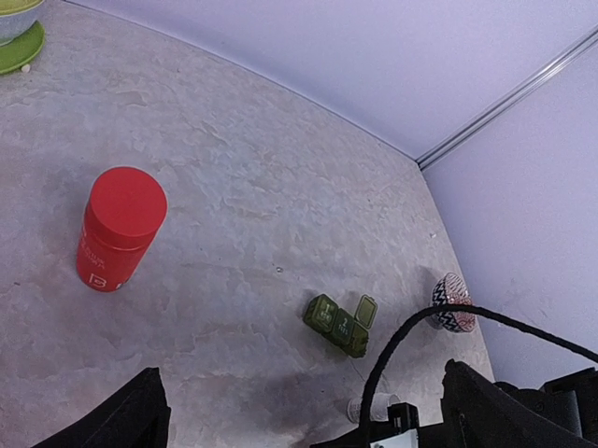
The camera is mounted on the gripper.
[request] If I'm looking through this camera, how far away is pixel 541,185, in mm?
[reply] Its depth is about 695mm.
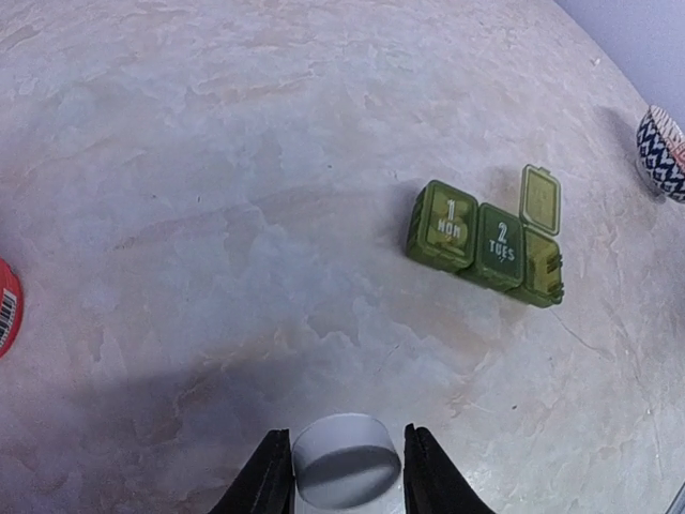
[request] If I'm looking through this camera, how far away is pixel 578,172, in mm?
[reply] Its depth is about 265mm.
